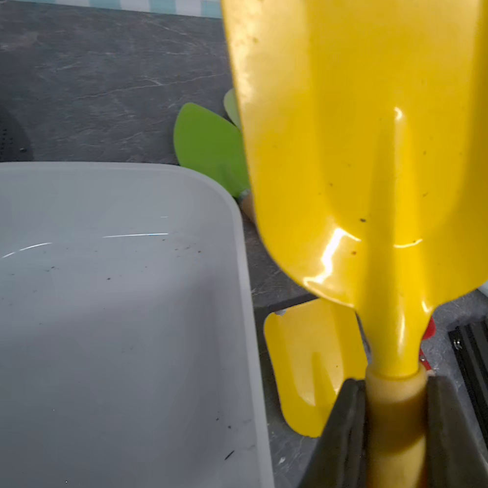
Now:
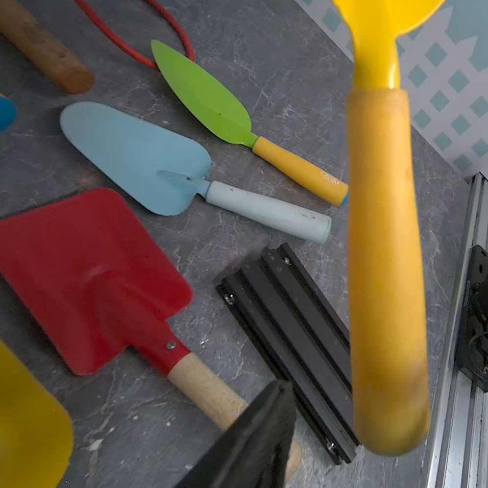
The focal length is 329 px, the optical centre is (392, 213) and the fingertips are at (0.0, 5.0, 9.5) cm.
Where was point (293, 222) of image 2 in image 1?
out of view
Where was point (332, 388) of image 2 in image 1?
out of view
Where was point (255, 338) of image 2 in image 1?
[469, 386]
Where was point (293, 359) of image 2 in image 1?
out of view
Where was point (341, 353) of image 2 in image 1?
out of view
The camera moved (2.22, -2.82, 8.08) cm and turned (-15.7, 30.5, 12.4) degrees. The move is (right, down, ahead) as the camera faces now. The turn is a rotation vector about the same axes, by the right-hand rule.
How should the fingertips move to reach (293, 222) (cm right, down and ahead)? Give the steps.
In image 1: out of view, so can't triangulate
Depth by eye ~ 28.7 cm
Right of the camera = (x - centre x) * depth / focal length = (293 - 392) * 28.7 / 329 = -8.6 cm
Down from the camera = (y - centre y) * depth / focal length = (222 - 213) * 28.7 / 329 = 0.8 cm
Offset = (right, down, depth) - fingertips = (-8.6, 0.8, 28.7) - (0.0, 5.0, 9.5) = (-8.6, -4.2, 19.2) cm
Is that point where the fingertips would close? no
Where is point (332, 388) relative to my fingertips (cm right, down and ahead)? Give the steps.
In image 1: out of view, so can't triangulate
Depth by eye ~ 24.4 cm
Right of the camera ~ -4.5 cm
Down from the camera ~ 12.2 cm
Offset = (right, down, depth) - fingertips = (-4.5, 12.2, 24.4) - (0.0, 5.0, 9.5) = (-4.5, 7.2, 14.9) cm
Is that point where the fingertips would close? no
